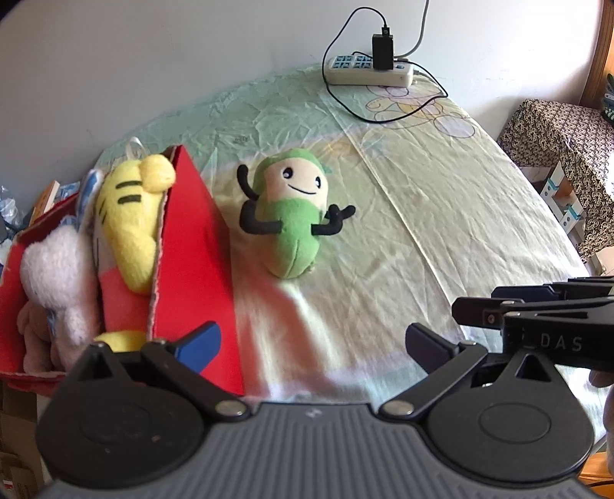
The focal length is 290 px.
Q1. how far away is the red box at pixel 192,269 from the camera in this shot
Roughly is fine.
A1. 196 millimetres.

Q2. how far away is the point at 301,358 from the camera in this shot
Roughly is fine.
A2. 236 millimetres.

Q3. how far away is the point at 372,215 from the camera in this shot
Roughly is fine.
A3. 307 millimetres.

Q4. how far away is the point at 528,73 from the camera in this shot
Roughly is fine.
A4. 589 millimetres.

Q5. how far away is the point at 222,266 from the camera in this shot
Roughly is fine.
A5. 271 millimetres.

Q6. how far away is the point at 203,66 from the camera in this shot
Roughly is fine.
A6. 485 millimetres.

